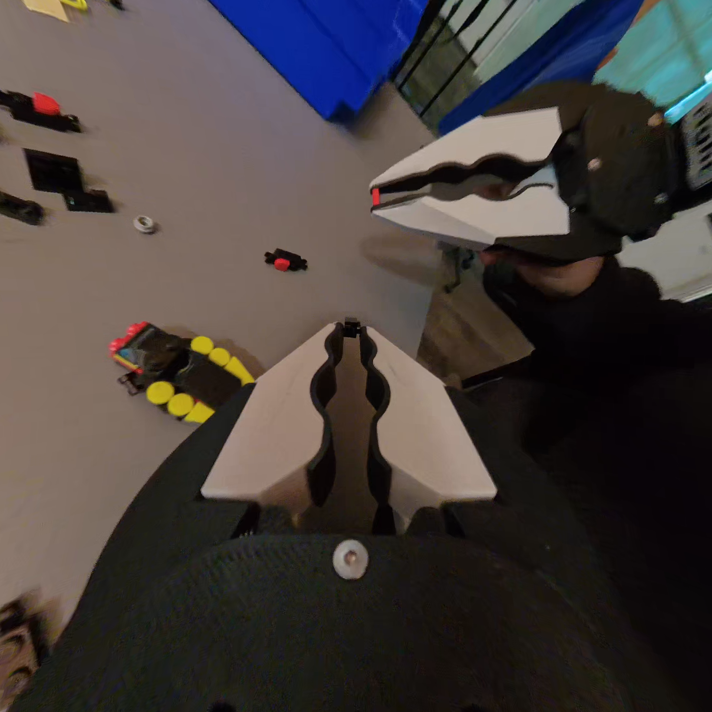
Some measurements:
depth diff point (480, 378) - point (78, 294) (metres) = 0.235
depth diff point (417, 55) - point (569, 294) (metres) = 2.508
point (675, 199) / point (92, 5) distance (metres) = 0.343
